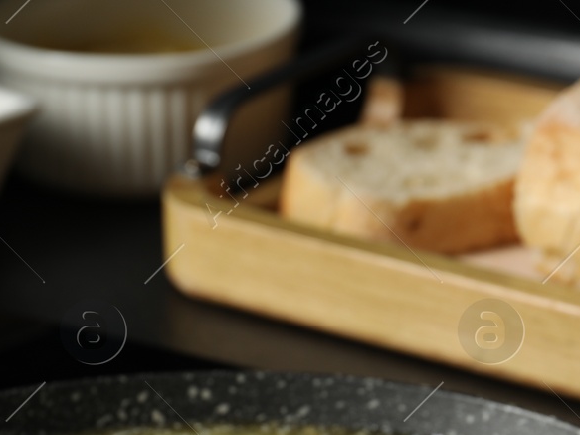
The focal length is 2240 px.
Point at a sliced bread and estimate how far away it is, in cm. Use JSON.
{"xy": [409, 183], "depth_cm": 66.1}
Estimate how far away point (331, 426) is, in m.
0.557
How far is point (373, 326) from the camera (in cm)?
62.3
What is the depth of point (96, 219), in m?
0.733
